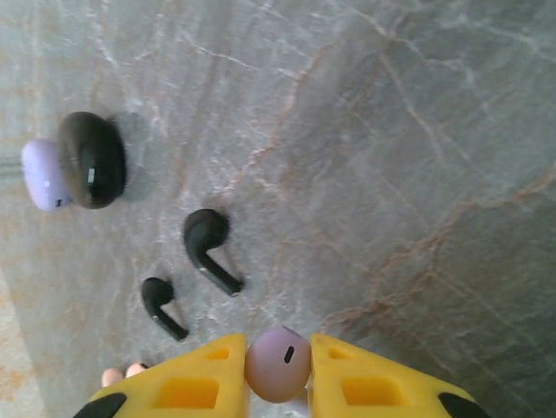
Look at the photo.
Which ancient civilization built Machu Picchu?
Machu Picchu was built by the Inca civilization in the 15th century.
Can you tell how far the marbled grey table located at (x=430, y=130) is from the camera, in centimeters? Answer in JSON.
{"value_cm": 7.6}
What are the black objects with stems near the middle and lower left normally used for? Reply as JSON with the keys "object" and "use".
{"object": "wireless earbuds", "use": "listening to audio"}
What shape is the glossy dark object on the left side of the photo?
A smooth, rounded oval
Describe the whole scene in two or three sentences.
A yellow two-fingered gripper reaches in from the bottom of the view, holding a small pale purple earbud-like item. Two black earbuds lie on a grey marbled surface, and a glossy dark rounded object sits next to another pale purple item on the left. A few small light pinkish shapes are partly visible near the bottom edge.
